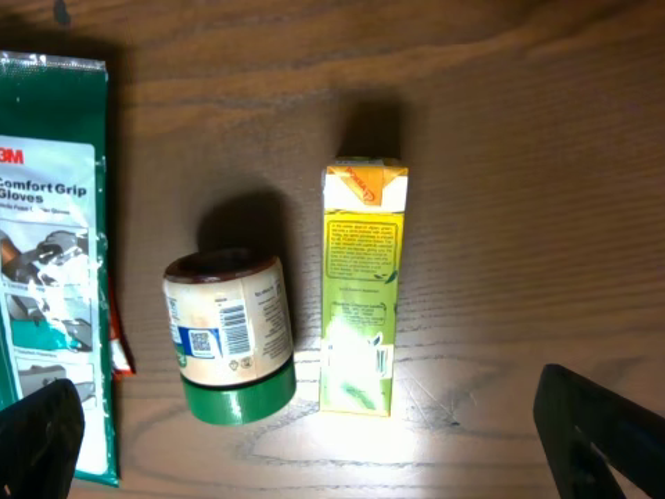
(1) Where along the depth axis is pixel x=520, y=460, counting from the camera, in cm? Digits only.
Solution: 30.3
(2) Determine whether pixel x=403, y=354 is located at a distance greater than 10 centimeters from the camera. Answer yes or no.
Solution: Yes
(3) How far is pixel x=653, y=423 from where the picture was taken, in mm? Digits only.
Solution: 72
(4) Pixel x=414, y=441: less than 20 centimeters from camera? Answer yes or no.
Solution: No
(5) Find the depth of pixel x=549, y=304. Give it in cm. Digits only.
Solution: 27.5
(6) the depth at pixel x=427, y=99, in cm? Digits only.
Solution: 25.0
